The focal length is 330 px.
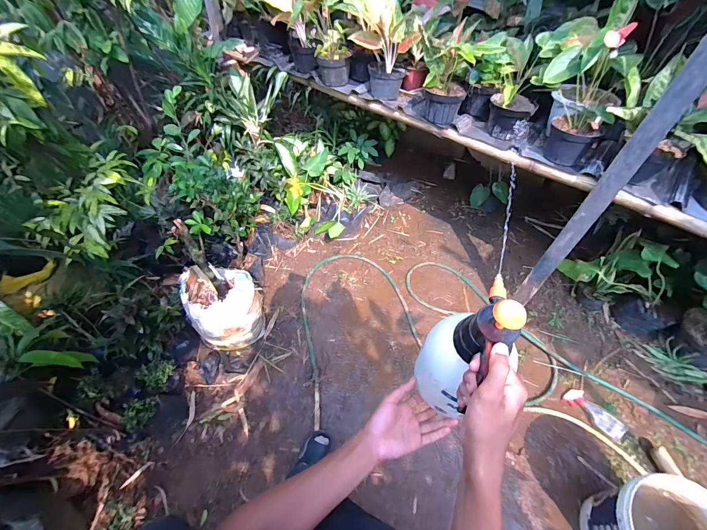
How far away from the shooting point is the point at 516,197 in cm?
241.7

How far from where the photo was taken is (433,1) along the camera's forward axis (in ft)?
5.54

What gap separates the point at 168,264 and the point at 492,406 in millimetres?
1871

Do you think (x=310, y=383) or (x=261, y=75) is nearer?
(x=310, y=383)

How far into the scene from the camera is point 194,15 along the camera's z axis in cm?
205.8

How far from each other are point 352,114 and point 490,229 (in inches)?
50.84

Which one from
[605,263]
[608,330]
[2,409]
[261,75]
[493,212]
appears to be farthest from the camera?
[493,212]

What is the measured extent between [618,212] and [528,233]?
1.624 ft

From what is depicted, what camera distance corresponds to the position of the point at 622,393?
1601 millimetres

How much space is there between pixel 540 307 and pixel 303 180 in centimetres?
156.6

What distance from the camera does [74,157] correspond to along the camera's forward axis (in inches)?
48.63

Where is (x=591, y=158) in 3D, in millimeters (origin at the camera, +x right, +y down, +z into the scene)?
(925, -415, 1295)

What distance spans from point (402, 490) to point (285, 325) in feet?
3.10

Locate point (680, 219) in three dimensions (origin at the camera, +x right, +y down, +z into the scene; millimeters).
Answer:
(1090, -150, 1110)

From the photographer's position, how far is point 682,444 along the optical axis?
1.46 m

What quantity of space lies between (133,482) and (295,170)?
1.74 meters

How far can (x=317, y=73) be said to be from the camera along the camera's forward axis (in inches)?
70.33

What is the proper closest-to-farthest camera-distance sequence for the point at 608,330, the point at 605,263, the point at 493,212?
the point at 605,263
the point at 608,330
the point at 493,212

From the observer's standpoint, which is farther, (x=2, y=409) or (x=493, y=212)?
(x=493, y=212)

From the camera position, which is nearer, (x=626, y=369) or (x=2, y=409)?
(x=2, y=409)

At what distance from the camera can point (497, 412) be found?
1.120 ft

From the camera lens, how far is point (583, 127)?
1208 mm

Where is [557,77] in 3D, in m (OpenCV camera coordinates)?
(0.693, -0.639, 1.135)
